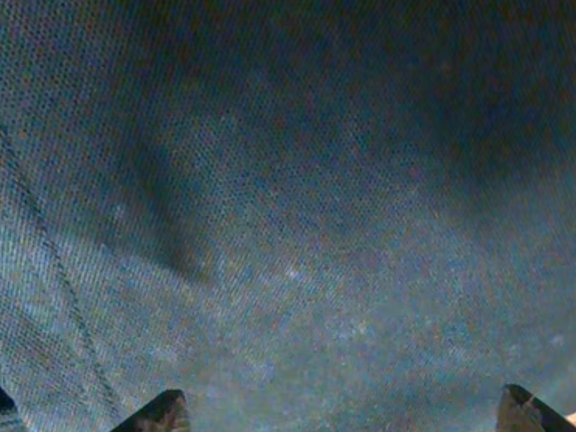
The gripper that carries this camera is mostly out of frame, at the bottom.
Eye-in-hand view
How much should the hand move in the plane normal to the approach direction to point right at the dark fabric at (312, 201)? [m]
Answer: 0.007 left / 0.027 up
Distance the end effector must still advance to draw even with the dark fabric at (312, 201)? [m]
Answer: 0.053
